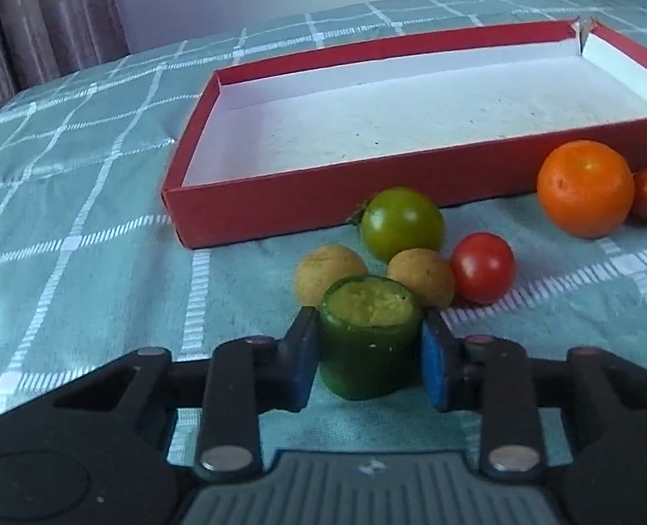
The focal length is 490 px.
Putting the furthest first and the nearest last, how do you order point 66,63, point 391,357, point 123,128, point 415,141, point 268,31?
point 66,63, point 268,31, point 123,128, point 415,141, point 391,357

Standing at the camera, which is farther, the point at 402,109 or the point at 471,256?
the point at 402,109

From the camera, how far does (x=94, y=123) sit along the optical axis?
40.8 centimetres

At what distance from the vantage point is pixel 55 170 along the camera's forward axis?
34.3 centimetres

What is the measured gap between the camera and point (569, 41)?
1.129 ft

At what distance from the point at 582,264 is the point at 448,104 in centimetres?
17.1

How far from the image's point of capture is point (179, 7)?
1130 mm

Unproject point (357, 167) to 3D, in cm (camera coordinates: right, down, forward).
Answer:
(1.4, -4.1, 20.7)

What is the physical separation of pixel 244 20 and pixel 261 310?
3.763ft

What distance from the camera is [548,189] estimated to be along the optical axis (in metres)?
0.191

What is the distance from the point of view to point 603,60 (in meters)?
0.322

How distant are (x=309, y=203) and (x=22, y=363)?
15.2 cm

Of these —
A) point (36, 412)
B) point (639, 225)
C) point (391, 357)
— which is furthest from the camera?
point (639, 225)

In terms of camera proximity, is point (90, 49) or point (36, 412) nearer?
point (36, 412)

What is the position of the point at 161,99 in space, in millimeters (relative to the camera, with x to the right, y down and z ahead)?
(-154, -147, 422)

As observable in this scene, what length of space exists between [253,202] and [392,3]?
0.530 metres

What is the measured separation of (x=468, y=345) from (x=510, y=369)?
0.71 inches

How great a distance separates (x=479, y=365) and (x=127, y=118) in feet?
1.291

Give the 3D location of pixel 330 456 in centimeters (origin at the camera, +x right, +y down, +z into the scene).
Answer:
(0.1, 2.8, 6.6)

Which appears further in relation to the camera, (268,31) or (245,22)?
(245,22)

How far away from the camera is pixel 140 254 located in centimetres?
23.7

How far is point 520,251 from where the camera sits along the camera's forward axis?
195 mm

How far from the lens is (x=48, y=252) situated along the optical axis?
0.833 feet
